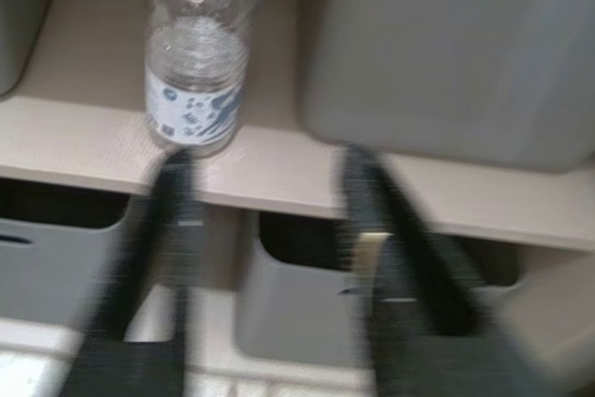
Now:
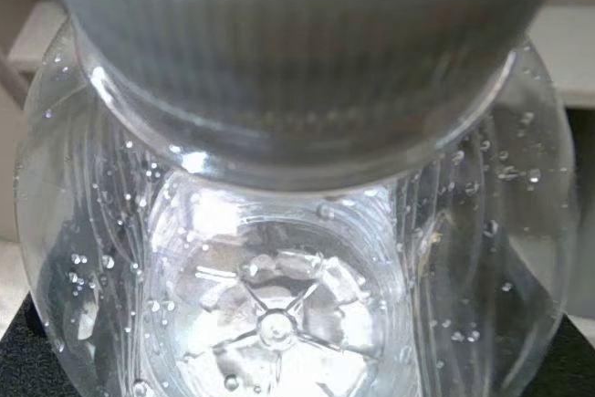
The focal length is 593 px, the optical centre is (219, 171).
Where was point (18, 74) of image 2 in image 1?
out of view
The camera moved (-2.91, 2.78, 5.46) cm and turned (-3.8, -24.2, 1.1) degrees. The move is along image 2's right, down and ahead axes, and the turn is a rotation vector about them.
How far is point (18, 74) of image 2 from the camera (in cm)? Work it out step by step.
In image 1: out of view, so can't triangulate
Depth by eye ≈ 48.4 cm
